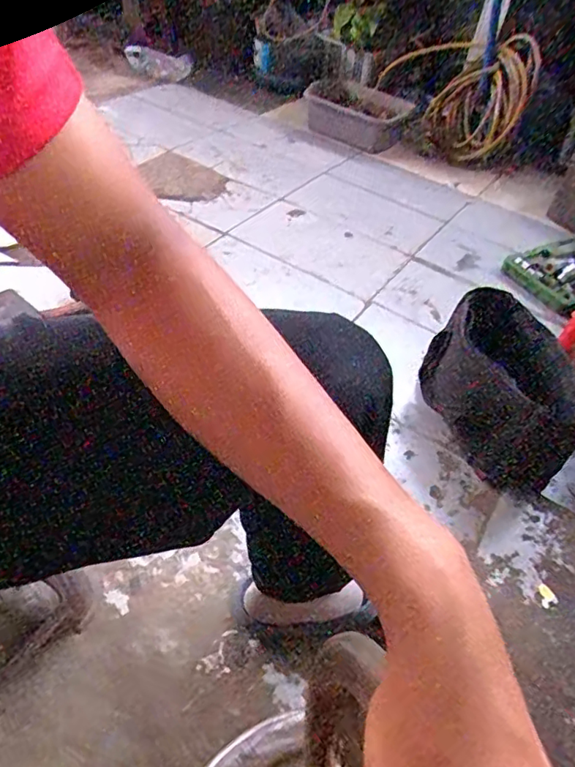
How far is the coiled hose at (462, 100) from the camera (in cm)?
168.8
